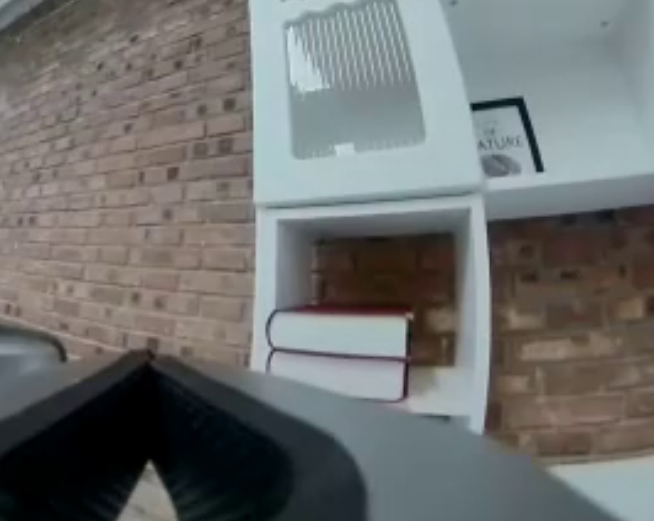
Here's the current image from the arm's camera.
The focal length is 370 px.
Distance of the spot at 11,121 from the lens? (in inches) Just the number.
44.3
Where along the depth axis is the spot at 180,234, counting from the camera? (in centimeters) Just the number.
90.7
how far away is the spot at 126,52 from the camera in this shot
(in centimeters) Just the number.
99.6
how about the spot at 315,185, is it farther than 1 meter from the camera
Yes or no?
No
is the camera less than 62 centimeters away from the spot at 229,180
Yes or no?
No
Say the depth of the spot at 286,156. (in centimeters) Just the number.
52.2
